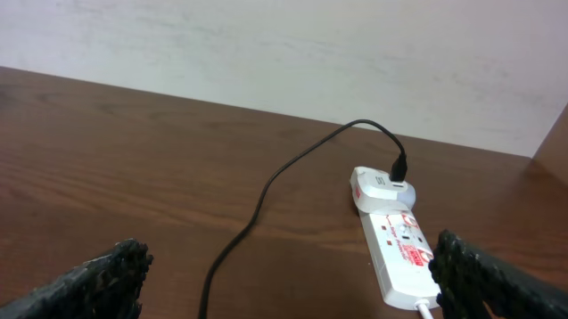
Q: How far is the point at (x=561, y=130) from me, looking through this camera? Answer in a sentence.
A: The estimated depth of the point at (x=561, y=130) from the camera is 58.7 centimetres.
Q: Which of the point at (x=386, y=161) and the point at (x=319, y=119) is at the front, depth-wise? Answer in a sentence.
A: Comparing the point at (x=386, y=161) and the point at (x=319, y=119), the smaller distance from the camera belongs to the point at (x=386, y=161).
Q: I want to know how far the point at (x=78, y=106) is from the point at (x=561, y=130). Answer in a sentence.
A: A string stretched from the point at (x=78, y=106) to the point at (x=561, y=130) would measure 93.1 centimetres.
Q: Camera distance of the point at (x=78, y=106)? Answer in a sentence.
A: As far as I can tell, the point at (x=78, y=106) is 50.3 centimetres from the camera.
Q: Tell me the distance between the camera and the point at (x=66, y=87). Answer in a sentence.
A: The depth of the point at (x=66, y=87) is 55.6 centimetres.
Q: What depth would a depth sensor at the camera report for the point at (x=367, y=120)? Answer in a sentence.
A: Along the camera's viewing axis, the point at (x=367, y=120) is 60.0 centimetres out.
Q: Say the depth of the point at (x=190, y=69). Answer in a sentence.
A: From the lens, the point at (x=190, y=69) is about 57.7 centimetres away.
Q: Tell me the distance between the point at (x=66, y=87) and the point at (x=367, y=120). Answer in a sentence.
A: From the point at (x=66, y=87) to the point at (x=367, y=120) it is 60.3 centimetres.
